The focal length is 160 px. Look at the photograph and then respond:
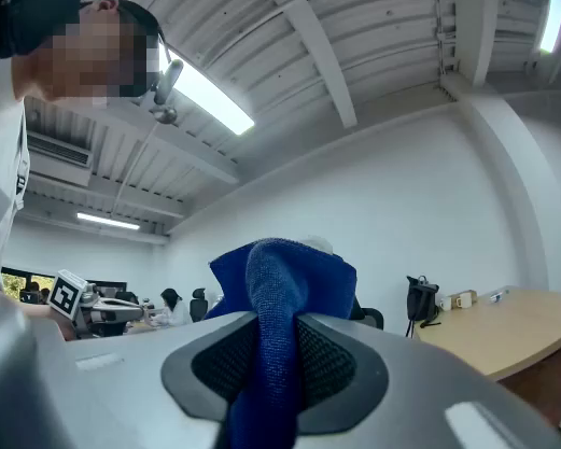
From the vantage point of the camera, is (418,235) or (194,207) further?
(194,207)

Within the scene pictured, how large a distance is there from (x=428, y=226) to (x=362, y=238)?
21.53 inches

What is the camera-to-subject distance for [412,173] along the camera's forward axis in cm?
114.1

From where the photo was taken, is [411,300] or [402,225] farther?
[402,225]

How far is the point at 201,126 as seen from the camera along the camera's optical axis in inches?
59.51

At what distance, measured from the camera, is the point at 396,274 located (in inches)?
42.58

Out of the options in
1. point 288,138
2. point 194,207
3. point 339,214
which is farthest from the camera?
point 194,207

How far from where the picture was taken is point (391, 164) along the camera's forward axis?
125.9cm

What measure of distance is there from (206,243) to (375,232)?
2341 millimetres

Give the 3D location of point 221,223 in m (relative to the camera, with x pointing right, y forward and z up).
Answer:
(-0.882, 2.346, 0.021)

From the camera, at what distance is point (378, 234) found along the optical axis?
122.7 centimetres

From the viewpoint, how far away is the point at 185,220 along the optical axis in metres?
2.800

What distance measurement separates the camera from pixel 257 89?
1.255 metres

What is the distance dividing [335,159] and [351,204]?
0.514 metres

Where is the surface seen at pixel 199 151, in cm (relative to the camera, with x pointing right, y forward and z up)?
(-89.5, 163.3, 82.1)

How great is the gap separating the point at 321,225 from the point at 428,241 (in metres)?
0.924

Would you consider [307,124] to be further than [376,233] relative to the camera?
Yes

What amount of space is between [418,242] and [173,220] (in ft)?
13.200

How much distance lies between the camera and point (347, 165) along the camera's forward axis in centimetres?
149.1

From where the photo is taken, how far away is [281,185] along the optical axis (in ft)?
6.170

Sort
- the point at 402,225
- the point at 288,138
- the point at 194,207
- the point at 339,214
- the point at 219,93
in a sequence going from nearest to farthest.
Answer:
the point at 219,93 → the point at 402,225 → the point at 339,214 → the point at 288,138 → the point at 194,207

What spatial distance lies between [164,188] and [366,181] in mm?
2923

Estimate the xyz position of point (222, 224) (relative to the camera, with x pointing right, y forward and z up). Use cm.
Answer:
(-85.8, 232.5, 0.5)
